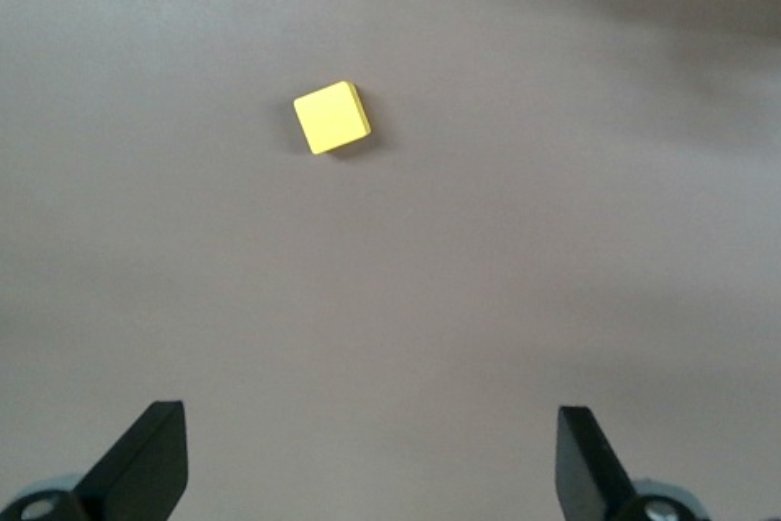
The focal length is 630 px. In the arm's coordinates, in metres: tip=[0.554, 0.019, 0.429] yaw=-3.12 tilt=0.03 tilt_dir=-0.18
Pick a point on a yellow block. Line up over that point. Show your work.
Yellow block: at (334, 120)
Going straight down, the gripper lands at: (415, 205)
Error right in the image ≈ -0.066 m
Error up in the image ≈ 0.080 m
Image right, in the arm's axes = (cos(yaw), sin(yaw)) = (cos(-3.12), sin(-3.12)) = (-1.000, -0.022)
Image up, in the arm's axes = (-sin(yaw), cos(yaw)) = (0.022, -1.000)
Move = error right × image right + error up × image up = -0.066 × (-1.000, -0.022) + 0.080 × (0.022, -1.000) = (0.068, -0.079) m
Target = tip + move = (0.554, 0.019) + (0.068, -0.079) = (0.622, -0.060) m
Distance to move = √(0.068² + (-0.079)²) = 0.104 m
Lined up to begin with (within 0.02 m)? 0.104 ≥ 0.02, so no
